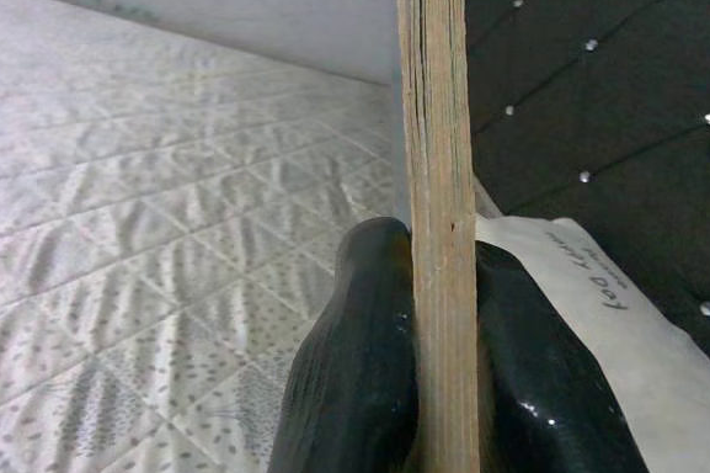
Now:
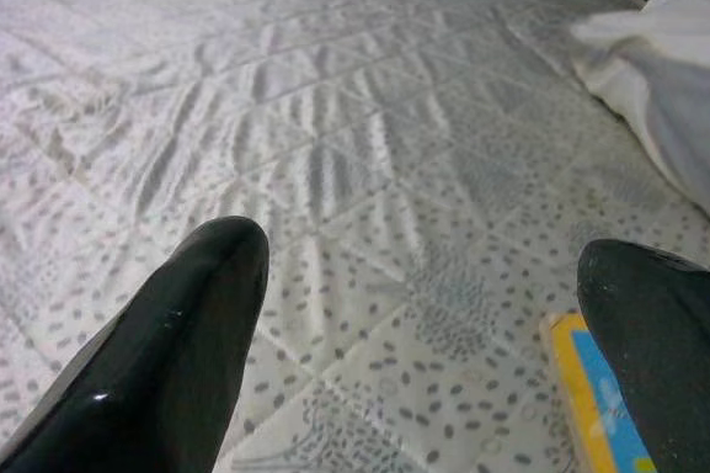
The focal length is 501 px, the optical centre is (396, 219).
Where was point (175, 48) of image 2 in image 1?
out of view
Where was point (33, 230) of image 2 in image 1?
out of view
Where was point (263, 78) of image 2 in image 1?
[52, 251]
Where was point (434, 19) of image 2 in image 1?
[271, 171]
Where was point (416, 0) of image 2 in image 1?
[259, 142]
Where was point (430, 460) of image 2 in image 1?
out of view
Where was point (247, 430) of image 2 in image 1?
out of view
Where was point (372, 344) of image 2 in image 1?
out of view
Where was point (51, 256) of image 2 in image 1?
out of view
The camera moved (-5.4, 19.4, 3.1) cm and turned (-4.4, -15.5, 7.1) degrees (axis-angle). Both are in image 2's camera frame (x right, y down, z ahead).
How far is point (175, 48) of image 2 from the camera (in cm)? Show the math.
In image 1: out of view, so can't triangulate
Depth by eye: about 63.5 cm
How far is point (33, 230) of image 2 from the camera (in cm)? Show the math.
In image 1: out of view, so can't triangulate
Depth by eye: about 37.1 cm
